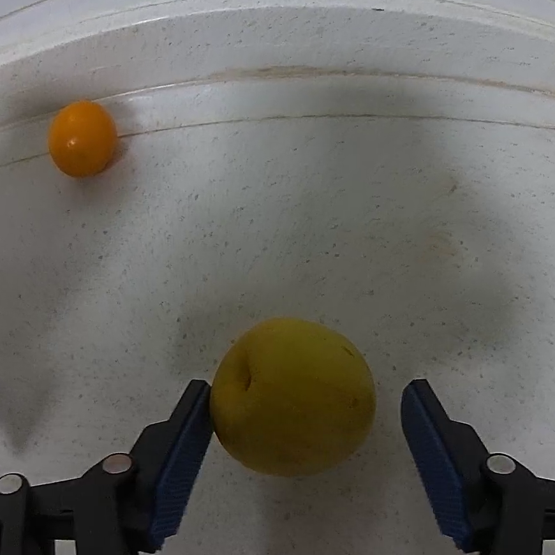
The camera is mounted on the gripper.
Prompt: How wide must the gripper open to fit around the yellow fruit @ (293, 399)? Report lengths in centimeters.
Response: 4.5 centimetres.

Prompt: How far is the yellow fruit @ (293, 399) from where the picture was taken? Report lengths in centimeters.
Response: 9.4 centimetres.

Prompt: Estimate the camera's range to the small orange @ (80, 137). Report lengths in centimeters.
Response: 13.5 centimetres.

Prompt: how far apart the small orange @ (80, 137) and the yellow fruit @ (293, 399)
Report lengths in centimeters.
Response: 13.2 centimetres.

